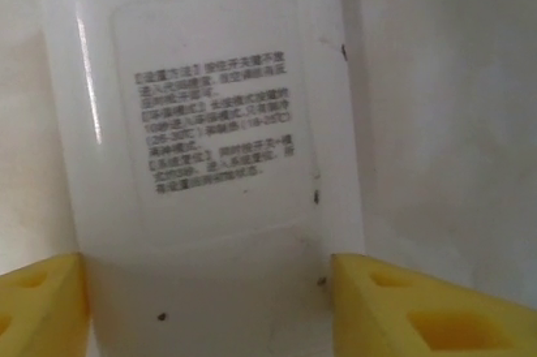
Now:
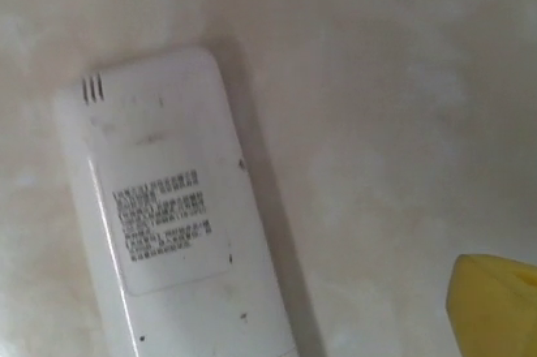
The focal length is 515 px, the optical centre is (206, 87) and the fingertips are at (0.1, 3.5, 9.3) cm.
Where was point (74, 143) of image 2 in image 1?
out of view
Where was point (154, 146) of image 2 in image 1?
out of view
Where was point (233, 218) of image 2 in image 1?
[327, 134]
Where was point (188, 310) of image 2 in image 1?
[241, 275]
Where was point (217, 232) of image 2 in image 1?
[301, 155]
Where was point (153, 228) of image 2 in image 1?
[200, 141]
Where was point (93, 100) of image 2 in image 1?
out of view
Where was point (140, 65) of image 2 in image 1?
out of view
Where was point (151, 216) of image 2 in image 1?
[200, 121]
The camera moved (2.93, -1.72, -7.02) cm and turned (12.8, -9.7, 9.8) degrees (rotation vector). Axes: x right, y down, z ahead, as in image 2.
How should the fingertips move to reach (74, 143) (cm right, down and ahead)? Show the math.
Same point in image 1: out of view, so can't triangulate
Depth ≈ 15.4 cm
Right of the camera = (x - centre x) × depth / focal length = (74 - 206) × 15.4 / 515 = -3.9 cm
Down from the camera = (y - centre y) × depth / focal length = (143 - 87) × 15.4 / 515 = 1.7 cm
From the fingertips = (right, down, depth) - fingertips = (-3.9, 1.7, 15.4) - (0.1, 3.5, 9.3) = (-4.0, -1.8, 6.1) cm
Between the fingers? no
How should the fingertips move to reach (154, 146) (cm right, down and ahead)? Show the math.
Same point in image 1: out of view, so can't triangulate
Depth ≈ 15.2 cm
Right of the camera = (x - centre x) × depth / focal length = (154 - 206) × 15.2 / 515 = -1.5 cm
Down from the camera = (y - centre y) × depth / focal length = (146 - 87) × 15.2 / 515 = 1.7 cm
From the fingertips = (right, down, depth) - fingertips = (-1.5, 1.7, 15.2) - (0.1, 3.5, 9.3) = (-1.6, -1.8, 5.9) cm
Between the fingers? no
